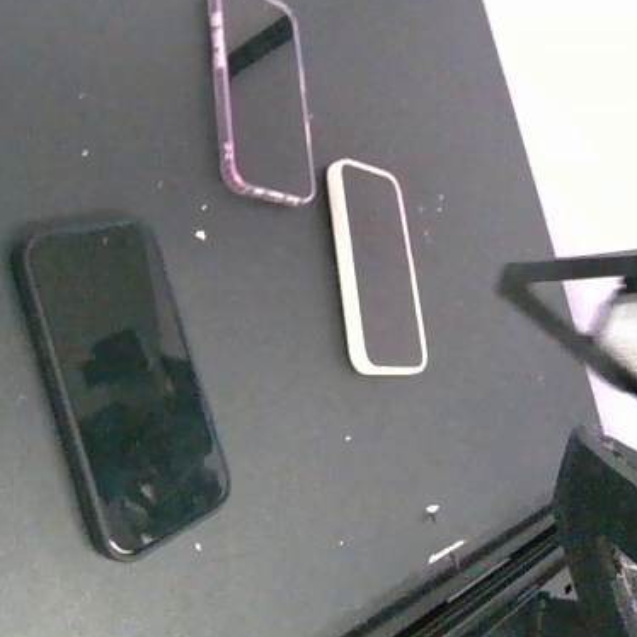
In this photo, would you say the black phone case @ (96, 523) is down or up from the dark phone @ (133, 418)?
down
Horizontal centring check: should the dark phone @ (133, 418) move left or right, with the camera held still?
right
